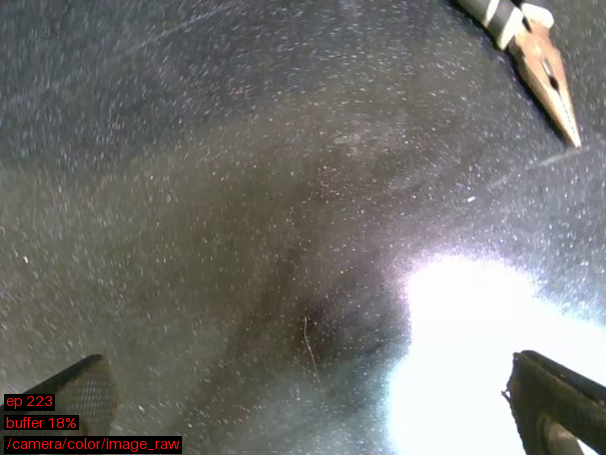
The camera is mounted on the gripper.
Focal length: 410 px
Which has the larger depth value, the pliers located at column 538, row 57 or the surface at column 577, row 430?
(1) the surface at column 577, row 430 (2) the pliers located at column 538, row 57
(2)
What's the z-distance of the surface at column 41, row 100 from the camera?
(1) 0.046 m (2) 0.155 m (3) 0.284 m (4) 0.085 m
(3)
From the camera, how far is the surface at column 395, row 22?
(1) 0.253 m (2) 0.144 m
(1)
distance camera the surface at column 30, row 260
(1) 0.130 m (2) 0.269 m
(2)
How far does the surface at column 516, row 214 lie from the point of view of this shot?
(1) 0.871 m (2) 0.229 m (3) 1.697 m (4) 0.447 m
(2)
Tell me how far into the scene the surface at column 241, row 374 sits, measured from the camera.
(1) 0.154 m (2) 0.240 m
(2)
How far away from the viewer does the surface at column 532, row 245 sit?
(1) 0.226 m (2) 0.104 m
(1)
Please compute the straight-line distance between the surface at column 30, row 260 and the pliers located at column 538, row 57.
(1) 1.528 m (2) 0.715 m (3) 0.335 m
(3)
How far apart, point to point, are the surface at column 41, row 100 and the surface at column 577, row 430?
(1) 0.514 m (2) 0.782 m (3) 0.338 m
(3)
